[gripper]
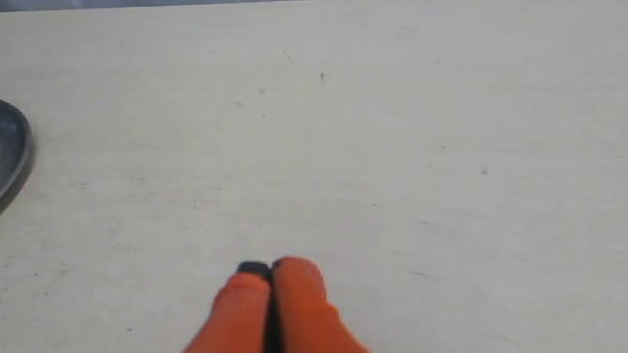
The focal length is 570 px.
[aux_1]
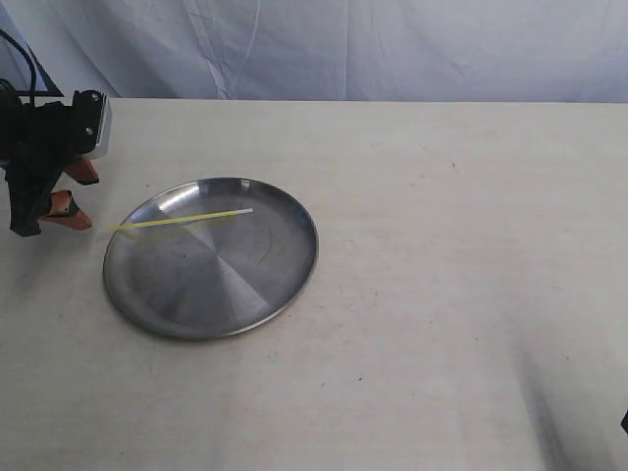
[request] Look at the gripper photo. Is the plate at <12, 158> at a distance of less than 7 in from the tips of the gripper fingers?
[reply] no
